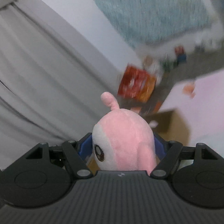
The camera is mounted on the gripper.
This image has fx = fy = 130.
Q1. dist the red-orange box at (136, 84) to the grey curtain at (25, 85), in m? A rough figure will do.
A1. Approximately 1.25m

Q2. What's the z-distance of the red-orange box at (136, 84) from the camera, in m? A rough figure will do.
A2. Approximately 1.46m

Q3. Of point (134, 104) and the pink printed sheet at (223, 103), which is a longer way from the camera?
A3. Point (134, 104)

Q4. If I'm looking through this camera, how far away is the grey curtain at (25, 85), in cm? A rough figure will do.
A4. Approximately 110cm

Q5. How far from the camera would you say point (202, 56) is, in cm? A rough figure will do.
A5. Approximately 116cm

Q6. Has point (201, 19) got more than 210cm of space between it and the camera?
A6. No

